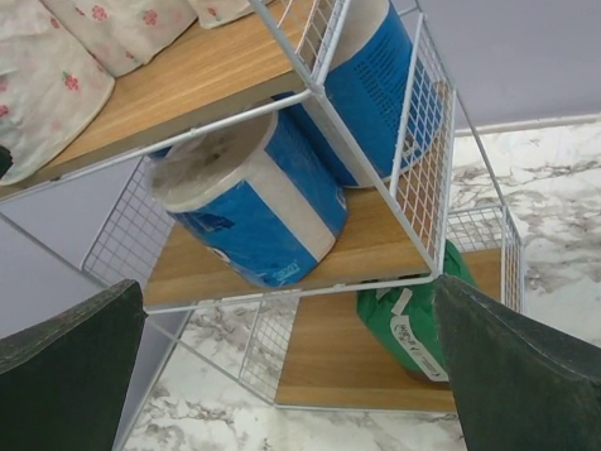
Question: Determine whether the spot at column 227, row 217 is located at a distance greater than 190 mm from the camera.
Answer: Yes.

Question: Does the spot at column 28, row 154 lie farther from the camera than the spot at column 81, row 222?
Answer: No.

Question: Which is at less depth: the spot at column 309, row 350 or the spot at column 375, row 133? Answer in a sentence.
Answer: Out of the spot at column 309, row 350 and the spot at column 375, row 133, closest to the camera is the spot at column 375, row 133.

